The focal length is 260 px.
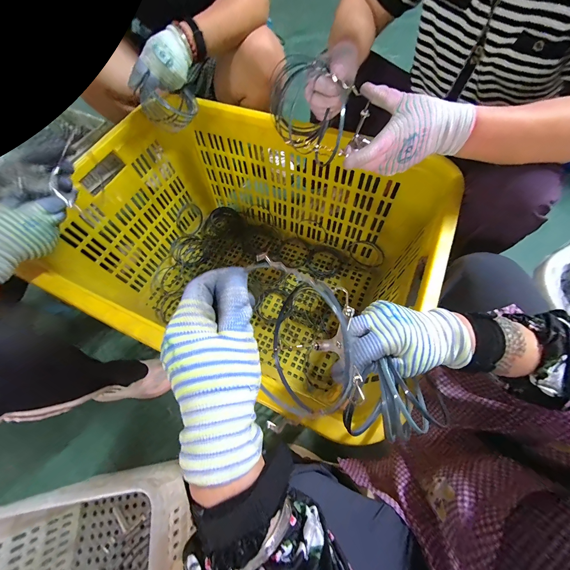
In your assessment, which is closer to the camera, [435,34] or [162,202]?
[435,34]

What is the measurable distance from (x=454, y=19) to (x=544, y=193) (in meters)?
0.397

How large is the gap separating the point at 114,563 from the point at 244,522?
30.12 inches

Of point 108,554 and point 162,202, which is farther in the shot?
point 162,202

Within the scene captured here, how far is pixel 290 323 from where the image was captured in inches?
32.32

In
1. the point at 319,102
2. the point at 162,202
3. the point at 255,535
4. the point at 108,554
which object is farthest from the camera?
the point at 162,202

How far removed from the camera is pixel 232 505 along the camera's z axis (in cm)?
16.8

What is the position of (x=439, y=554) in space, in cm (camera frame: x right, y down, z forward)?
(18.0, 31.4, 29.7)

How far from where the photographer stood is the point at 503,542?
24.4 centimetres

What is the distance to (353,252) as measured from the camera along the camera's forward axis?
0.900 metres

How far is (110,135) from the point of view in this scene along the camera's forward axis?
0.679 m

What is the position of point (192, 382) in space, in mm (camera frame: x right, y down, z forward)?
(-63, 67, 175)

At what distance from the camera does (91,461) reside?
2.412 ft

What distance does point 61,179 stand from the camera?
0.464 metres

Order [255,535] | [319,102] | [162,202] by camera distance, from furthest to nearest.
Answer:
[162,202]
[319,102]
[255,535]

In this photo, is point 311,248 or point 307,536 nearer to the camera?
point 307,536

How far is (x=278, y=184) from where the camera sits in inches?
32.55

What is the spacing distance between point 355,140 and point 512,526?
49.5 centimetres

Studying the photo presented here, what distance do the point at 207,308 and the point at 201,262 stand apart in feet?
2.657

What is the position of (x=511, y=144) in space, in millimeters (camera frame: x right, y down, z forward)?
(339, -210, 382)

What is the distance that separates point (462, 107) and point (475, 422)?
0.469 m

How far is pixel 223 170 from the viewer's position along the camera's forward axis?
2.899 ft

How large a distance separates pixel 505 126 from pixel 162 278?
3.252ft
